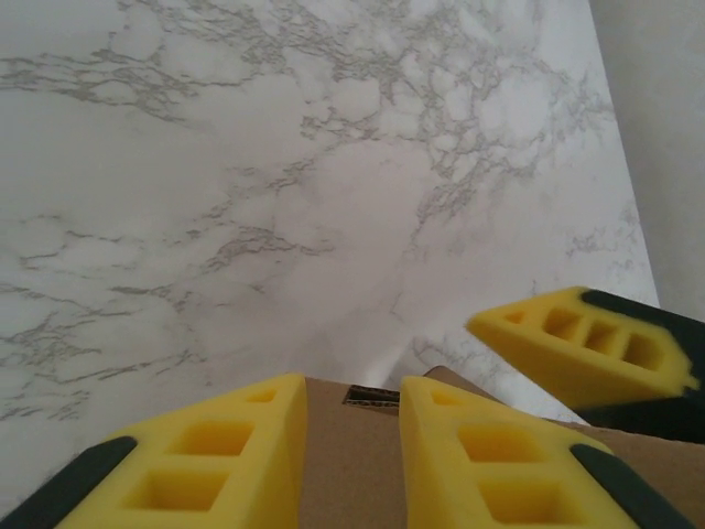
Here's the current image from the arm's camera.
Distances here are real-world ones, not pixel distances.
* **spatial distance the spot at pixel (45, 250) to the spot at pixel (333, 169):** 0.13 m
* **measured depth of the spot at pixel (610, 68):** 0.52 m
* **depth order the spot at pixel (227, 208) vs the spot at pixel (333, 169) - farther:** the spot at pixel (333, 169)
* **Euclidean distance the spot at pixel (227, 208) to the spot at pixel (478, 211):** 0.18 m
